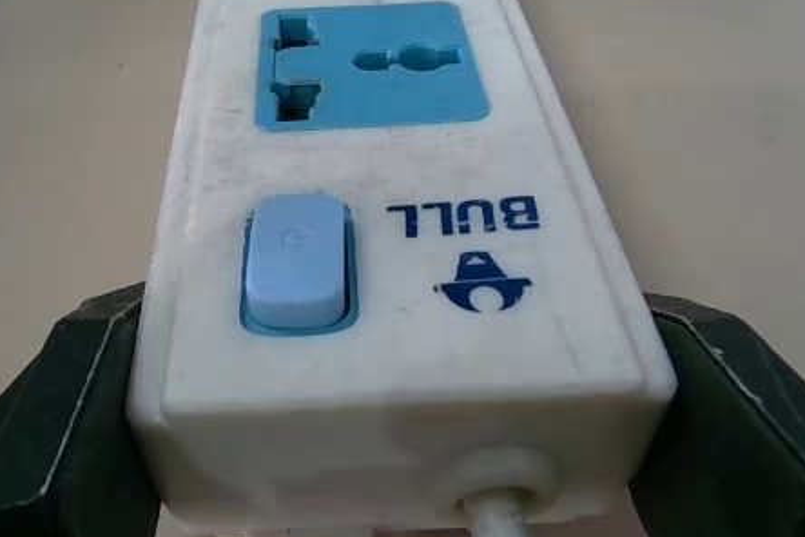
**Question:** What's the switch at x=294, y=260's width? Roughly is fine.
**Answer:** Approx. 1 cm

